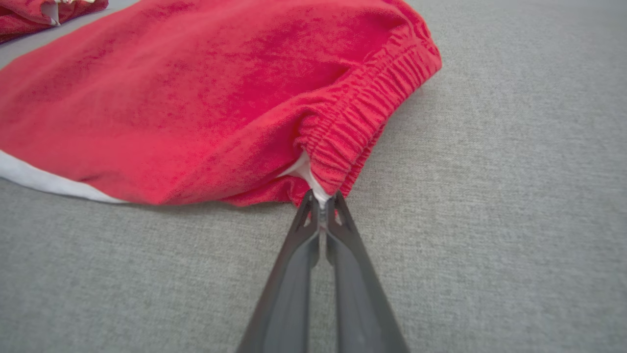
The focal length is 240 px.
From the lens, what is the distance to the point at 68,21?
33.4 centimetres

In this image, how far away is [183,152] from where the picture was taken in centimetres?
12.6

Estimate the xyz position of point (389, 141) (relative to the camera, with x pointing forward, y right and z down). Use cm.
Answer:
(13.6, 4.2, -1.9)

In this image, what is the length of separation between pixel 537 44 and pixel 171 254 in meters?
0.31

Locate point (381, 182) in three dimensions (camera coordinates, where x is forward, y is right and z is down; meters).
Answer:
(0.122, 0.034, 0.003)

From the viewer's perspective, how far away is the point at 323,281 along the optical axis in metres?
0.10

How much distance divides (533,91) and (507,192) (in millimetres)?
92

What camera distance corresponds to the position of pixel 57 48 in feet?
0.52

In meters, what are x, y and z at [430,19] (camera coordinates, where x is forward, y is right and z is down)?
(0.230, 0.113, -0.151)

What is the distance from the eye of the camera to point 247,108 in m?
0.12

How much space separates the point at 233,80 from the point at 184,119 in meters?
0.03

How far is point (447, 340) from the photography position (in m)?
0.09

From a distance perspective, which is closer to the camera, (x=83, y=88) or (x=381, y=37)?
(x=381, y=37)

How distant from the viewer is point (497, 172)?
0.399 ft

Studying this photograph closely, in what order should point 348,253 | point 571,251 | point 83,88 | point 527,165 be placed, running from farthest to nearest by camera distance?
point 83,88
point 527,165
point 571,251
point 348,253

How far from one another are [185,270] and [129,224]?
0.140 feet

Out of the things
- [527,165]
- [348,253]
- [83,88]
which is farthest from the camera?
[83,88]

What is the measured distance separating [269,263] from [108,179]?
102mm

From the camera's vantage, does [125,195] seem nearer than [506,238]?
No

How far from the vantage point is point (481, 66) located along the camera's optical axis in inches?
6.84

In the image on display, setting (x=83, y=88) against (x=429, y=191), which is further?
(x=83, y=88)

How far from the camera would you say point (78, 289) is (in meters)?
0.11

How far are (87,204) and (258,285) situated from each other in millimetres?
110
